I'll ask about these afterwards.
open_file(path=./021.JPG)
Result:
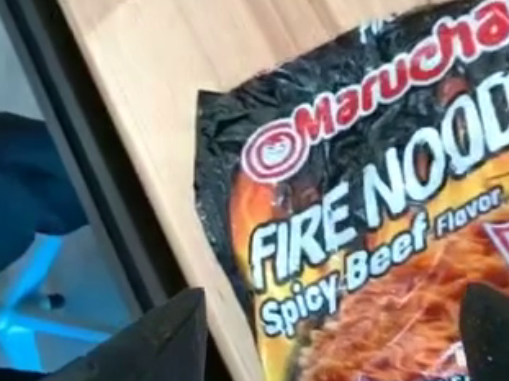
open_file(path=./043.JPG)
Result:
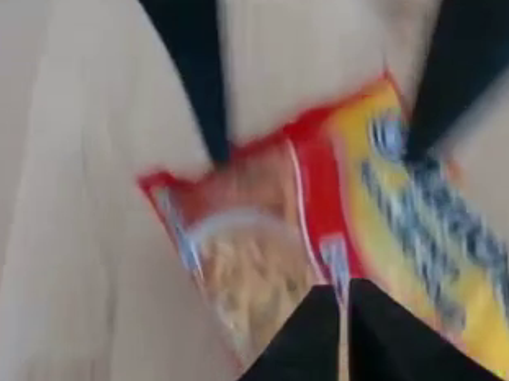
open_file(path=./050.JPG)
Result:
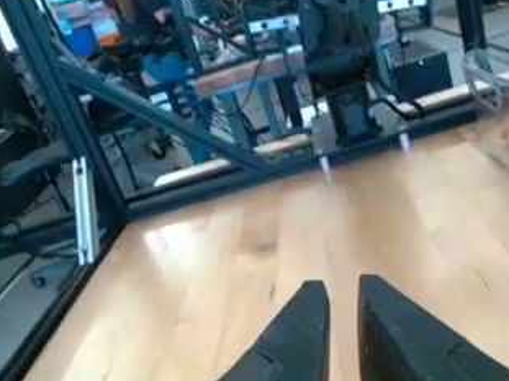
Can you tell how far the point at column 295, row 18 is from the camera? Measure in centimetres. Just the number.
52.7
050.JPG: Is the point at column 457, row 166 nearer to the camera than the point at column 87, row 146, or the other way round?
point at column 457, row 166
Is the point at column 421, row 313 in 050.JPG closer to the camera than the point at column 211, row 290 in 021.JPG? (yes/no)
Yes.
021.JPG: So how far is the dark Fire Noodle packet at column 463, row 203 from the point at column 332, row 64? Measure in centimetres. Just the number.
5.5
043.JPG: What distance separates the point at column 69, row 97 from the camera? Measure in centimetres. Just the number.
23.9
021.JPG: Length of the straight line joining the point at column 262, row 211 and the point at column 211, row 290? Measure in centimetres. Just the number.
4.9
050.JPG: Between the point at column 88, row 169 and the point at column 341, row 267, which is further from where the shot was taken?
point at column 88, row 169
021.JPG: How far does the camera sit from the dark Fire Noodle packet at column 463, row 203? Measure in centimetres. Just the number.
11.8
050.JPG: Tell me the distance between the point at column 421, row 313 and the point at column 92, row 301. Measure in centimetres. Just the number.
52.6
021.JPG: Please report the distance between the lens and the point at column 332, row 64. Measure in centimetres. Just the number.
14.8
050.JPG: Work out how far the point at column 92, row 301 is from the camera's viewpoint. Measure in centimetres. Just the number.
56.2
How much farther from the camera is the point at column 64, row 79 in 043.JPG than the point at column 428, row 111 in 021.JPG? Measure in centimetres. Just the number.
11.5
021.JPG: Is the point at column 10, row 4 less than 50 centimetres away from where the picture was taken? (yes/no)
Yes.
